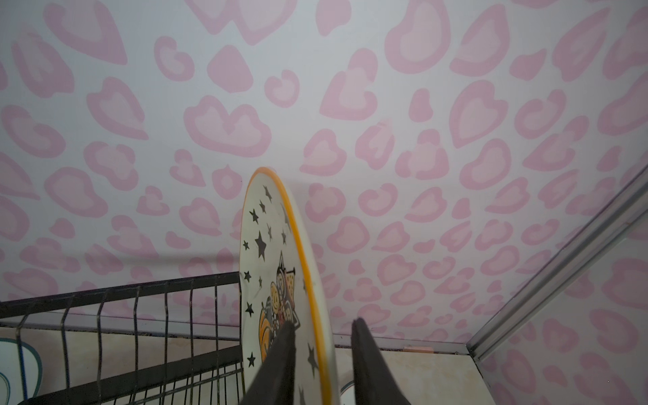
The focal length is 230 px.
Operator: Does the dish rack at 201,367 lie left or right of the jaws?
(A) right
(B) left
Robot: B
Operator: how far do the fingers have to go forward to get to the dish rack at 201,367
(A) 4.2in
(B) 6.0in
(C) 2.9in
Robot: B
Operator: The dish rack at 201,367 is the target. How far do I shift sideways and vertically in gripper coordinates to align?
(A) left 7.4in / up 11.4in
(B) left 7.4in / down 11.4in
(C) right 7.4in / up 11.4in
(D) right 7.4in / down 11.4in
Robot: B
